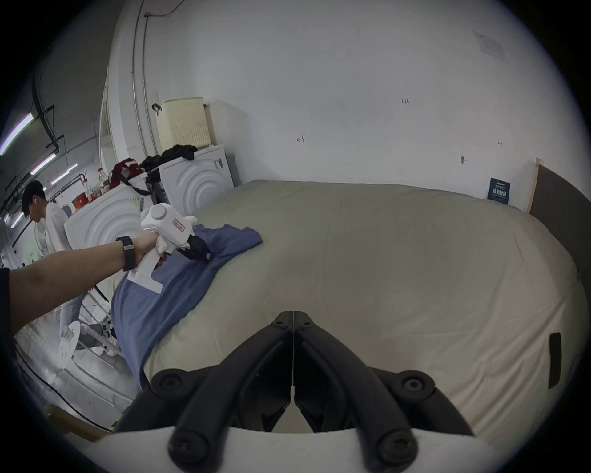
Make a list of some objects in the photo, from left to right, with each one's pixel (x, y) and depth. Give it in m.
1. beige plastic basket: [182, 121], 0.947 m
2. white washing machine: [189, 186], 0.958 m

